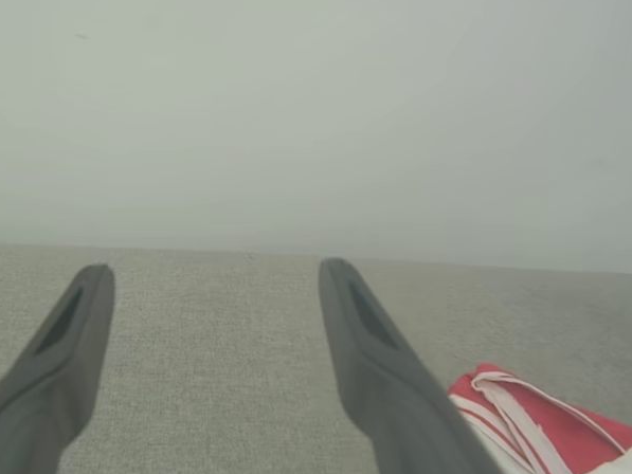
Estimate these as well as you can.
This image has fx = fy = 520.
Give me the depth of pixel (516, 444). Roughly is fine.
Answer:
30 centimetres
Quick sanity check: pixel (529, 414) more than 60 centimetres out from the camera?
Answer:
no
what is distance of pixel (64, 195) to the camera
Roughly is fine.
Answer:
59 centimetres
More than 83 centimetres between the camera and pixel (407, 265)?
Answer:
no
Say the depth of pixel (215, 303). Roughly is fine.
Answer:
39 centimetres
In this picture, how far from the camera is pixel (323, 123)? Roughly is fine.
Answer:
62 centimetres
Need depth of pixel (156, 360) from the camera. Roughly is fine.
Answer:
31 centimetres
